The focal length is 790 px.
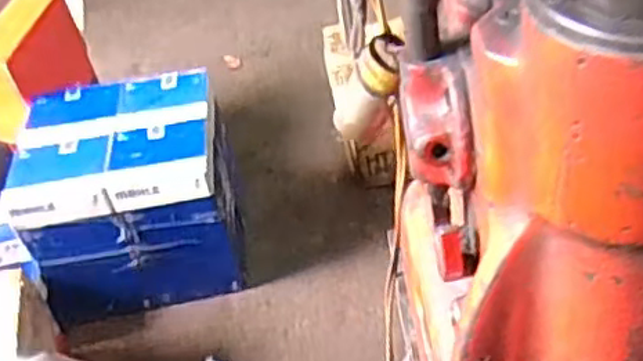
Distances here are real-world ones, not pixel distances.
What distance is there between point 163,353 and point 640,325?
2.546 ft

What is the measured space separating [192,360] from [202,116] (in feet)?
1.025

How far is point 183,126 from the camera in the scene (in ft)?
3.461

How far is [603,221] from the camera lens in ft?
0.976

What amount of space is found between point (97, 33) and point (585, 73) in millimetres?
1555

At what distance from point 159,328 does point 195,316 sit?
4.8 centimetres

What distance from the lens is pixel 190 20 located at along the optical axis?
1.730m

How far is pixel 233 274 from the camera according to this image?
42.97 inches

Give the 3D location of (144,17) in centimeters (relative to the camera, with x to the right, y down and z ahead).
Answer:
(-36.2, -33.9, 174.9)

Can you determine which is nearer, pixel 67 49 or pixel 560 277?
pixel 560 277

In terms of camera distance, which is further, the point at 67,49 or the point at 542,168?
the point at 67,49

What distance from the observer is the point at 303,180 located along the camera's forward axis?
1287 mm

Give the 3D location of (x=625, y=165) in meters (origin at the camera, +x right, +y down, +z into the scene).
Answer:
(0.113, -0.006, 0.280)

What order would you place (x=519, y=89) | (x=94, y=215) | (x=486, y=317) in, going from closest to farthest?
(x=519, y=89), (x=486, y=317), (x=94, y=215)

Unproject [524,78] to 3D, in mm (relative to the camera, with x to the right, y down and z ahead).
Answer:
(79, -40, 299)

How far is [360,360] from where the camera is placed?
0.983 m

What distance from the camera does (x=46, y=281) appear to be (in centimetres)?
105.8

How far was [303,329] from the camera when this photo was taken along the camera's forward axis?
104.0 centimetres

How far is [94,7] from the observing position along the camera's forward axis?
179.2 cm

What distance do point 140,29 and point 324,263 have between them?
0.801 meters

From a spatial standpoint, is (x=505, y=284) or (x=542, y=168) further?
(x=505, y=284)

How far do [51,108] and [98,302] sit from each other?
270 mm

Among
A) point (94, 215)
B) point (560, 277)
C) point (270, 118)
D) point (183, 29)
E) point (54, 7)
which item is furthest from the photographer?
point (183, 29)
